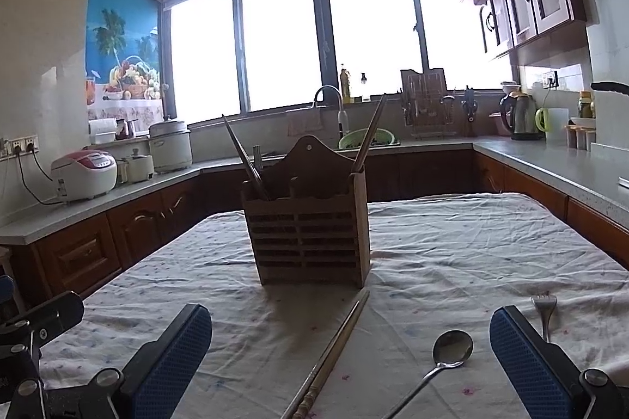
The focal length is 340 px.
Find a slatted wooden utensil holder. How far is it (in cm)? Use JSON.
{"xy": [309, 238], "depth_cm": 40.4}
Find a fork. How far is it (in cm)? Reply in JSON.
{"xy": [544, 310], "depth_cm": 27.8}
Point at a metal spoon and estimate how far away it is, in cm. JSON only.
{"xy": [399, 402], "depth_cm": 21.7}
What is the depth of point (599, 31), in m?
0.71
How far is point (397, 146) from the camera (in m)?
1.57
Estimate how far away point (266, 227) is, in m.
0.41
